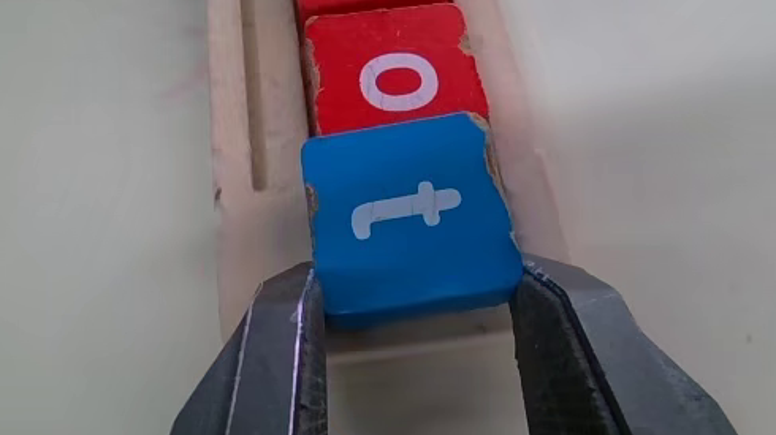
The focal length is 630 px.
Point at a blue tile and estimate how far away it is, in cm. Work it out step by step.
Location: (410, 225)
Edges: (313, 236), (503, 204)
Size in the image = √((503 - 313)² + (236 - 204)²) = 193 px
True size ≈ 3.0 cm
Depth = focal length × true size / size in the image = 630 × 3.0 / 193 = 9.8 cm
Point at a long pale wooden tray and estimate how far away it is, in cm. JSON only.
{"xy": [258, 114], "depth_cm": 12.1}
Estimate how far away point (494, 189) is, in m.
0.098
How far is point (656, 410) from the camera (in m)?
0.061
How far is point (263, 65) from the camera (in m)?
0.125
